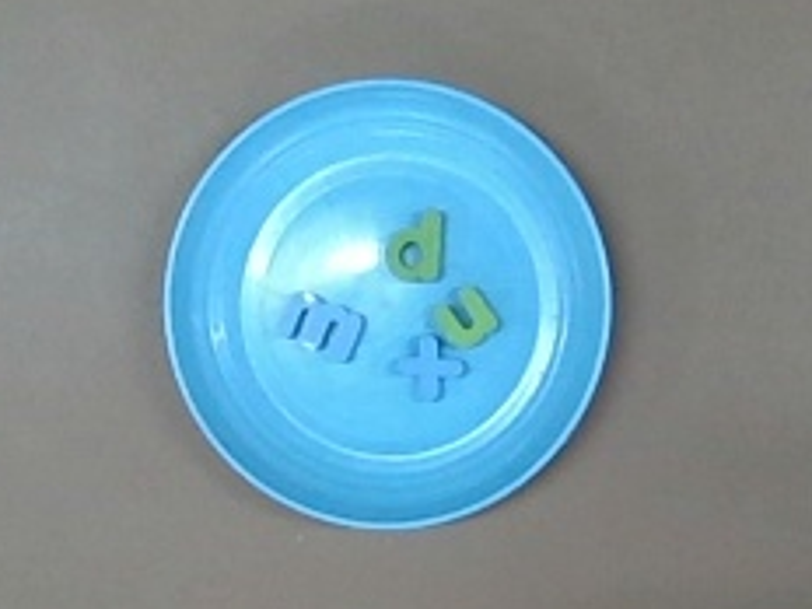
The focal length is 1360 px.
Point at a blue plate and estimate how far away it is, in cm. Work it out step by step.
Pixel: (386, 271)
Edge pixels: (166, 304), (610, 304)
Size in pixels = 610 − 166 = 444 px
Actual size ≈ 19.9 cm
Depth = focal length × actual size / size in pixels = 1360 × 19.9 / 444 = 61.0 cm
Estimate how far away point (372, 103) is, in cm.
59.9
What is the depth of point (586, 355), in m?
0.603
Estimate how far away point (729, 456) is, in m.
0.623
